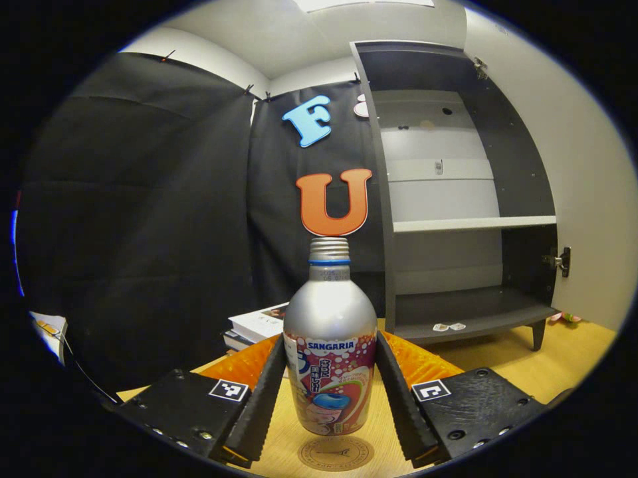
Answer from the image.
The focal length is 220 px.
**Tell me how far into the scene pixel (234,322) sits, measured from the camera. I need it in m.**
roughly 0.416 m

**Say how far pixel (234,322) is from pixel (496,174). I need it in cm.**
roughly 80.5 cm

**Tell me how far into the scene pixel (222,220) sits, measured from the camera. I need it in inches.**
roughly 30.8 in

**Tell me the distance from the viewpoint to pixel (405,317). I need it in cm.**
roughly 36.1 cm

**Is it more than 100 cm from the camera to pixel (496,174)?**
nope

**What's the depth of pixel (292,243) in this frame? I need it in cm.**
roughly 83.6 cm

